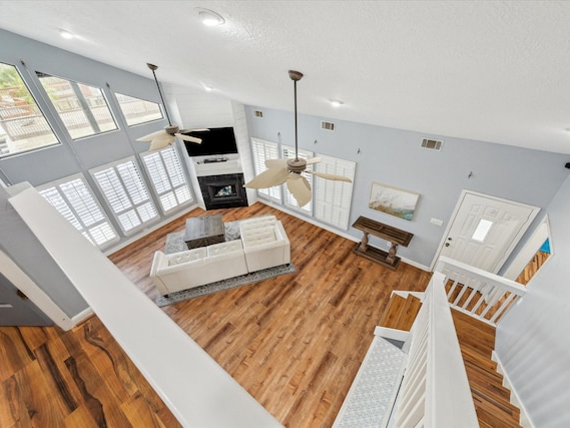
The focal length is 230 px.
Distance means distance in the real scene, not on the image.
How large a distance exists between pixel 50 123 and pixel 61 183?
3.61ft

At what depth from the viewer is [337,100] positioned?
108 inches

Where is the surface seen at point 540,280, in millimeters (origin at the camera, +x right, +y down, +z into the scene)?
(2734, 707, 2358)

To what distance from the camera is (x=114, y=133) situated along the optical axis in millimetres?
5121

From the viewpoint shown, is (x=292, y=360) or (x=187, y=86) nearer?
(x=292, y=360)

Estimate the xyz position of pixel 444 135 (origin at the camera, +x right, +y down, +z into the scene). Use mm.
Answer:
(2601, -1268, 3654)

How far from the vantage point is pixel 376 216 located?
504 centimetres

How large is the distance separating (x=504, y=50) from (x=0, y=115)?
645cm

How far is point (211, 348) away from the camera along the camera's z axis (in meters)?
3.69

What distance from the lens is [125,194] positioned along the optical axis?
563 centimetres

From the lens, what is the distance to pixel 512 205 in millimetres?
3455

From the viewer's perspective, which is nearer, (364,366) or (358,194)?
(364,366)

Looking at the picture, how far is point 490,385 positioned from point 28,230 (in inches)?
168

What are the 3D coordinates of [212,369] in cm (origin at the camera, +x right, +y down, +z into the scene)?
(-16, 36, 54)

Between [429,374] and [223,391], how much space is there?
3.45 ft

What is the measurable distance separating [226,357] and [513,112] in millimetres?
4368

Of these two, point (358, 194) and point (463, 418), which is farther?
point (358, 194)

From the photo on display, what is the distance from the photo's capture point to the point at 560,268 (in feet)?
6.91

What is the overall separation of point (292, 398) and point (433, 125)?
4082 mm

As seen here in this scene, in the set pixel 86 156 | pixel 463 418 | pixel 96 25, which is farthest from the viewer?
pixel 86 156

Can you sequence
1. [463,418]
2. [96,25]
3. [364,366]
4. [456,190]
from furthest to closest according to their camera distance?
[456,190], [364,366], [96,25], [463,418]

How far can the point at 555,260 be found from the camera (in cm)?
227

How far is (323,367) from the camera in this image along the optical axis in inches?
133
